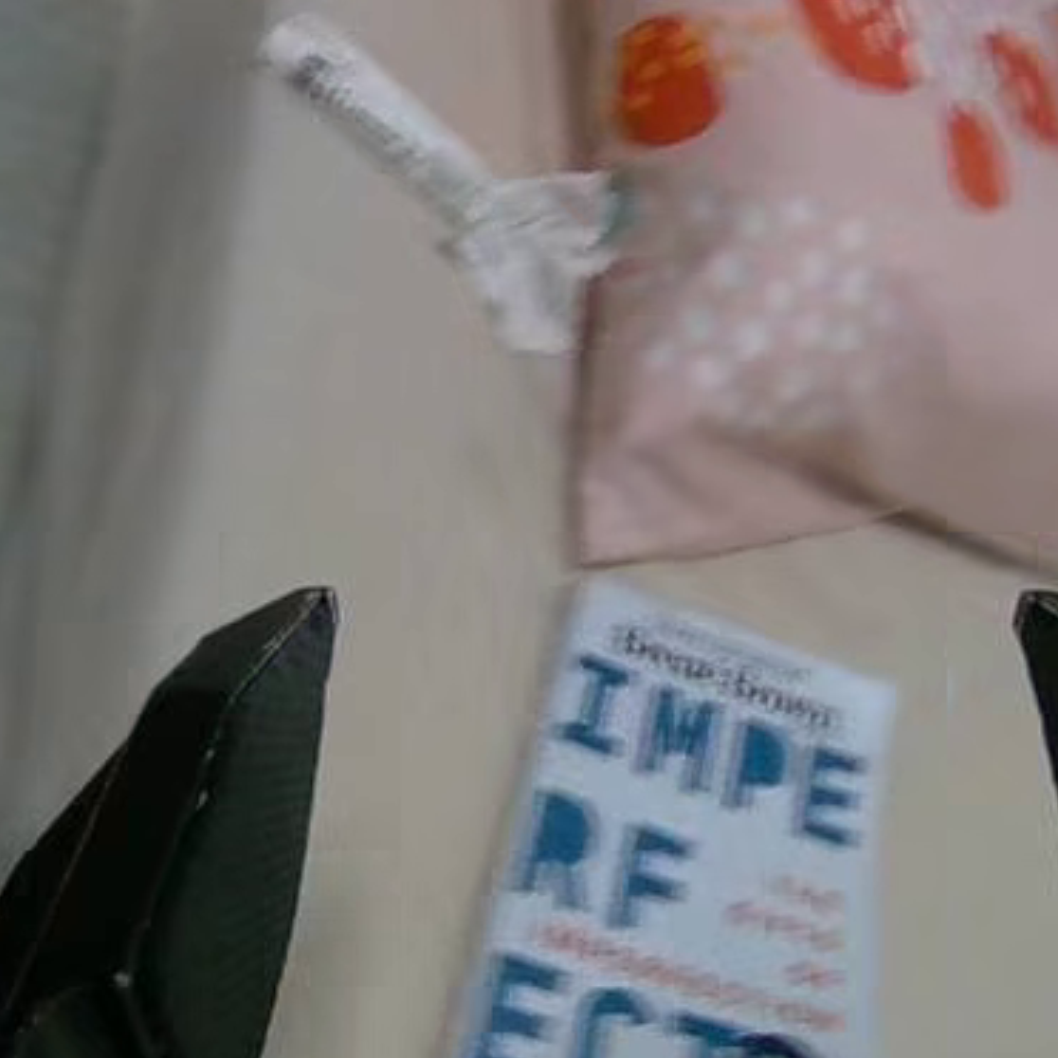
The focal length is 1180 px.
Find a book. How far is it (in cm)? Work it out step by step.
Pixel: (669, 928)
Edge pixels: (513, 827), (877, 930)
Apparent size = √((877 − 513)² + (930 − 827)²) = 378 px
Real size ≈ 15.2 cm
Depth = focal length × real size / apparent size = 1180 × 15.2 / 378 = 47.4 cm
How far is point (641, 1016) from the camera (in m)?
0.412
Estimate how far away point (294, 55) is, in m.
0.525
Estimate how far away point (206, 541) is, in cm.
42.1
